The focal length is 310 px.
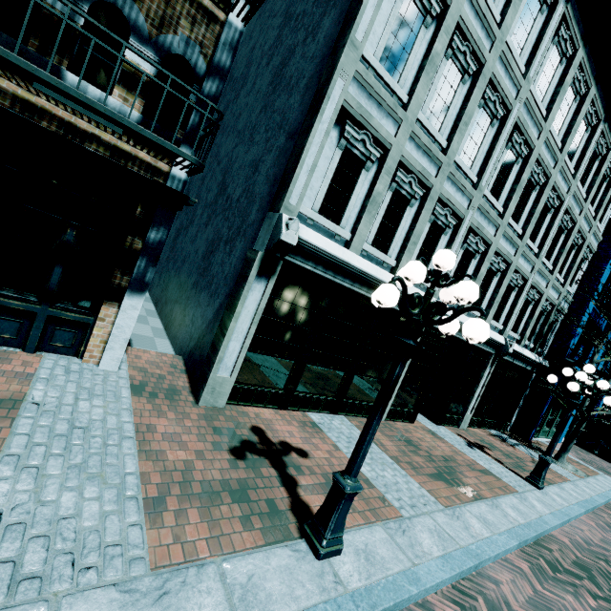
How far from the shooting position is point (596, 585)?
5.30 meters

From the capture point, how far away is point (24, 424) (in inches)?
141

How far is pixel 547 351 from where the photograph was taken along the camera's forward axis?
1449cm

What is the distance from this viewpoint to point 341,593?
3102 millimetres

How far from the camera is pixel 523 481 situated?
8.52 metres

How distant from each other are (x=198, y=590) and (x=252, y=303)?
3.91m

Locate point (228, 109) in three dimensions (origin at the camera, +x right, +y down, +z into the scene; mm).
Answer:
(-2852, -7280, 11336)

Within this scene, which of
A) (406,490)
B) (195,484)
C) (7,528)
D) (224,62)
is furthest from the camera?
(406,490)

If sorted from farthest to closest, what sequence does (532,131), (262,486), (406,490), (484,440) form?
(484,440) → (532,131) → (406,490) → (262,486)

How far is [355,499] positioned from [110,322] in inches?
200

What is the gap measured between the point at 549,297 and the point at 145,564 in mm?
15224

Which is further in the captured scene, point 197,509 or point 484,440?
point 484,440

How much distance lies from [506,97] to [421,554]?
10.00 metres

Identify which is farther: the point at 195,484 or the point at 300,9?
the point at 300,9

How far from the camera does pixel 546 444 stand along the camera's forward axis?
1527 centimetres

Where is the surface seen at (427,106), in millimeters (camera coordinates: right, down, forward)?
(2652, -4337, 6656)

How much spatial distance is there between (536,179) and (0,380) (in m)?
13.7

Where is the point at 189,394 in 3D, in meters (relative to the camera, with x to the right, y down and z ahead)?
(-2.22, 1.71, 5.84)

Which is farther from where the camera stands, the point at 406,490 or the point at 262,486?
the point at 406,490

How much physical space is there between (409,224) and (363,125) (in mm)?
2568

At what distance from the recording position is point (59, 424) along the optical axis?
12.4 ft

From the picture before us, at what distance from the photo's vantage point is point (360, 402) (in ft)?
26.8

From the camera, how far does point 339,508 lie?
3439mm
